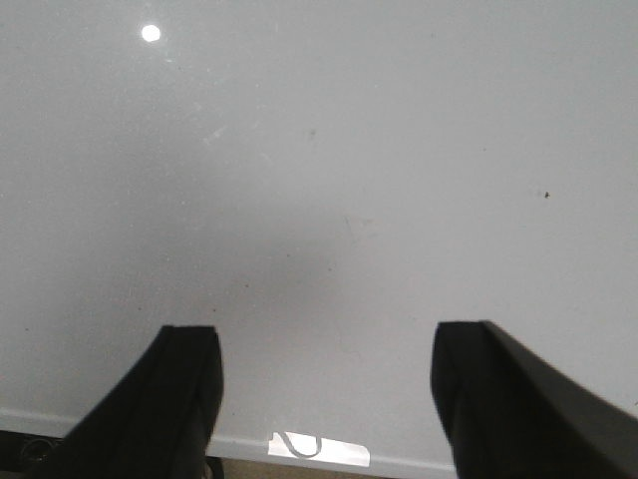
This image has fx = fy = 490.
depth from camera for the point at (242, 450)
Give it in centimetres. Answer in JSON. -> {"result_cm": 25.2}
I wonder if the point at (481, 19) is further away from the camera than the point at (64, 144). Answer in JSON. -> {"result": true}
If I drew a straight line from the point at (620, 164) to the point at (242, 450), how long would it be, in centimetres? Answer in JSON. -> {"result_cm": 28.7}
I need to know if the point at (325, 399) is closer than 50 centimetres to the camera. Answer in JSON. -> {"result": true}
